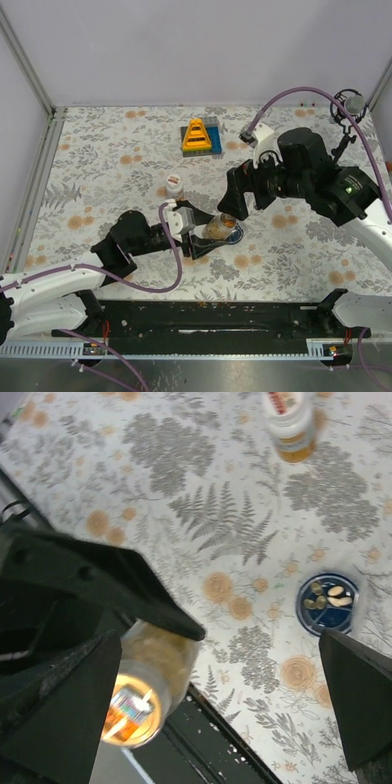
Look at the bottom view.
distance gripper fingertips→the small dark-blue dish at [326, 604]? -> 28.8 centimetres
